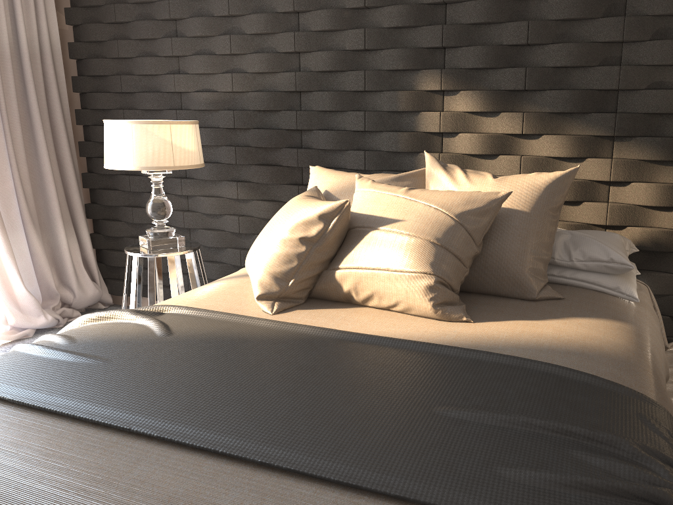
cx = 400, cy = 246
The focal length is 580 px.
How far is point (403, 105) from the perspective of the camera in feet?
9.36

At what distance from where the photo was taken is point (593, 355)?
165 centimetres

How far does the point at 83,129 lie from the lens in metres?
3.75

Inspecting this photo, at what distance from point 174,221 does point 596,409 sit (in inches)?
115

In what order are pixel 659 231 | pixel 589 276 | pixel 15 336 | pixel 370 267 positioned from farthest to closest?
pixel 15 336 → pixel 659 231 → pixel 589 276 → pixel 370 267

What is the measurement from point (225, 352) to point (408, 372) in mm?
504

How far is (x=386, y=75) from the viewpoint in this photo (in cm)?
288

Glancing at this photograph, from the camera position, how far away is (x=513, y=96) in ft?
8.84

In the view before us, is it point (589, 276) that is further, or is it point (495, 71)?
point (495, 71)

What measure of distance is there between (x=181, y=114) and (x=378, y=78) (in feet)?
4.09

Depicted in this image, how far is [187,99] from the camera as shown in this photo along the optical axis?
3.35 metres

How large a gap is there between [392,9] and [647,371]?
6.64 feet

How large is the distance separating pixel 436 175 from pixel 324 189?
1.58 feet

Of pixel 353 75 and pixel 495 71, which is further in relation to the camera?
pixel 353 75

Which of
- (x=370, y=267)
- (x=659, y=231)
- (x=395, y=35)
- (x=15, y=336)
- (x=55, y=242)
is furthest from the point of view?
(x=55, y=242)

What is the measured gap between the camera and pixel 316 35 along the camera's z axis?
297 cm

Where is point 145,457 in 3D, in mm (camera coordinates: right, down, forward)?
(-508, 421, 1153)

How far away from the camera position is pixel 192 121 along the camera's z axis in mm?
2800

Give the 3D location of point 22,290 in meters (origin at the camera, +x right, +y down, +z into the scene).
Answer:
(-2.12, 0.24, 3.24)

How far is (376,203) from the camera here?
2.06m

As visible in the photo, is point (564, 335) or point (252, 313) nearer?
point (564, 335)

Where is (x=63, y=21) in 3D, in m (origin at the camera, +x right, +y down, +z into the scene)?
(-2.12, -1.42, 3.64)

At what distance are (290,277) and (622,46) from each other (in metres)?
1.74
